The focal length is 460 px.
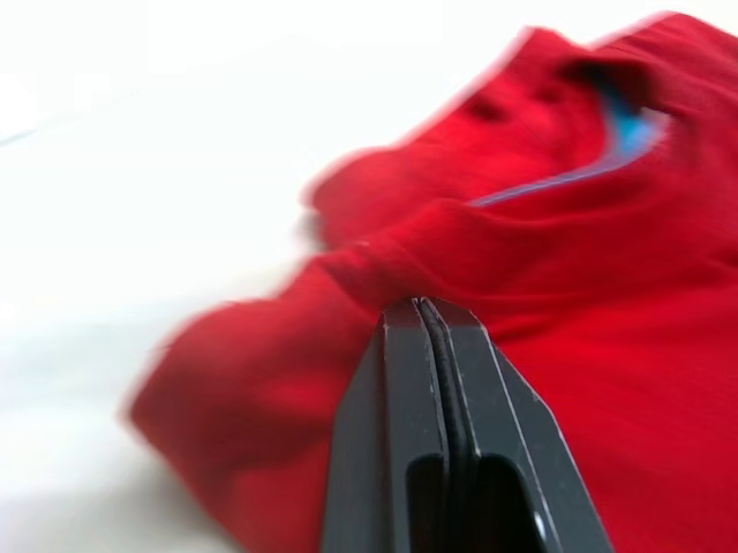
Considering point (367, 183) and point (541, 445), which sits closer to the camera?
point (541, 445)

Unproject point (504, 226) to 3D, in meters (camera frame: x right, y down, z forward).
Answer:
(0.033, -0.011, 0.103)

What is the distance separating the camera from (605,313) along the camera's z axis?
10.5 centimetres

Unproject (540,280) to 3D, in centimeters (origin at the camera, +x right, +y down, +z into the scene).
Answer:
(4.1, 0.2, 10.4)

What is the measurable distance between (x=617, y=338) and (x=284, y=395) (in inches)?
3.00

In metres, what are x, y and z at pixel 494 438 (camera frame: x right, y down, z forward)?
(0.017, 0.021, 0.057)

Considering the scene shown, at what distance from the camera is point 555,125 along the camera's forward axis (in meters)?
0.15

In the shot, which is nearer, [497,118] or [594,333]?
[594,333]

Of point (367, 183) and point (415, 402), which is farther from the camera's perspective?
point (367, 183)

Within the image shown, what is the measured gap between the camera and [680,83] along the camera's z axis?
0.16m

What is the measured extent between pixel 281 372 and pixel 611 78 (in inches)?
6.46

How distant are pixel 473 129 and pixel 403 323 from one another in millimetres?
106

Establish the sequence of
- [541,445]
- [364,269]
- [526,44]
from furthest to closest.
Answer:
1. [526,44]
2. [364,269]
3. [541,445]

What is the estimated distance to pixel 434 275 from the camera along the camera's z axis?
0.316 feet

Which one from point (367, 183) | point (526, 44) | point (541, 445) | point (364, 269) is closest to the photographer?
point (541, 445)

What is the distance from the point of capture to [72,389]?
92 mm

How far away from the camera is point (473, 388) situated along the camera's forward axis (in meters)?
0.06

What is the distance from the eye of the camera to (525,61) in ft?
0.58

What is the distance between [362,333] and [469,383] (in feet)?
0.10

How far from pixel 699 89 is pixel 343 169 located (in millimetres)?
131

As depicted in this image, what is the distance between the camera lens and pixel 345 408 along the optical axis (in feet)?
0.21

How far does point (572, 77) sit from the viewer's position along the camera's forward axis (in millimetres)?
169

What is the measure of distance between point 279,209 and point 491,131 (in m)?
0.08
